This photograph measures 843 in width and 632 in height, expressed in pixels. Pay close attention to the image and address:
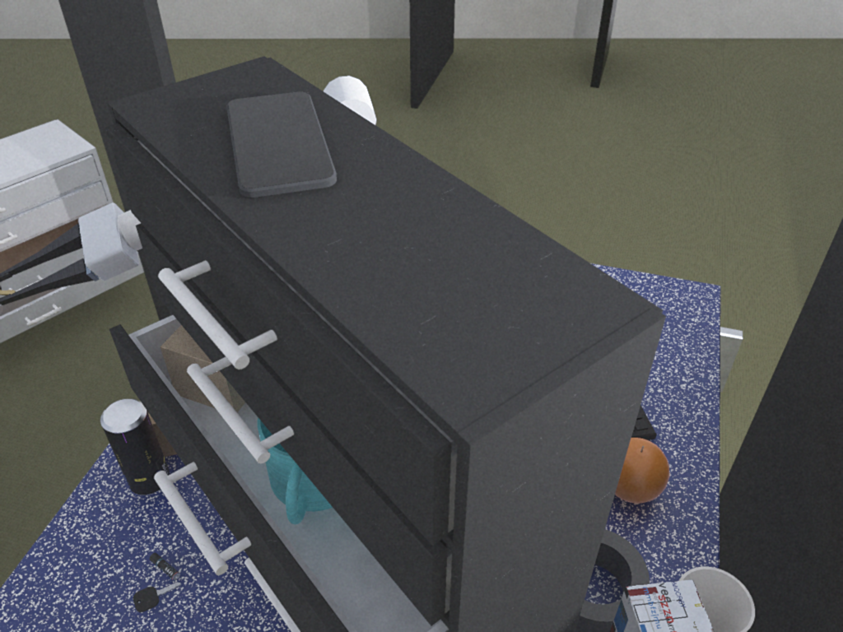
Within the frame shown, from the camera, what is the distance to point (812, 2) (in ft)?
13.306

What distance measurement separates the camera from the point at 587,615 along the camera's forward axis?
811 mm

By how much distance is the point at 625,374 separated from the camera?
0.463 m

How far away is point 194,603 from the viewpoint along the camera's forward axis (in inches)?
34.35

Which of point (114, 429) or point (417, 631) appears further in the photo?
point (114, 429)

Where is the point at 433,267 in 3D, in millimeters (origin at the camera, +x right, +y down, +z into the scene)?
(8, -31, 490)

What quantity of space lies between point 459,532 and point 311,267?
188 millimetres

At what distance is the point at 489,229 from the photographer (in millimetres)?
522

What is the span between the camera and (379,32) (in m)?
4.170

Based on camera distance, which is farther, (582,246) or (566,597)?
(582,246)

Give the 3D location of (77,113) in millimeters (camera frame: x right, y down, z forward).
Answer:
(-1599, -940, 3547)

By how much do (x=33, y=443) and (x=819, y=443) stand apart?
195.0 centimetres

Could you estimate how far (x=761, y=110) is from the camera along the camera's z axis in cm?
356.1

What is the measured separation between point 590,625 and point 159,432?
580 millimetres

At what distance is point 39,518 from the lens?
76.25 inches

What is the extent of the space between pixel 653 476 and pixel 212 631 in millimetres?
542

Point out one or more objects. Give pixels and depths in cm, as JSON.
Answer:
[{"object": "key", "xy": [150, 597], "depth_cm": 87.5}, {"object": "battery", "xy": [165, 566], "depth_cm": 89.6}]

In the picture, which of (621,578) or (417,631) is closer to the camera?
(417,631)
